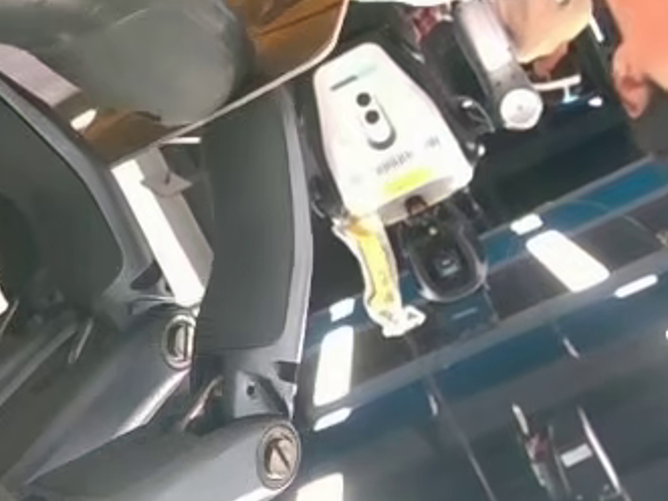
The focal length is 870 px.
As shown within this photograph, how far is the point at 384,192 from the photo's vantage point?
1.96 metres

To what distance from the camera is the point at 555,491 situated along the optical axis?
216.4 centimetres

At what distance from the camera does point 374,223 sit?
1997mm

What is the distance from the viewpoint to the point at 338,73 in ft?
6.20

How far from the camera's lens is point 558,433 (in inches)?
86.27

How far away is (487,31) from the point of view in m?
2.03

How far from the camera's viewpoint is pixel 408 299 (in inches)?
83.78
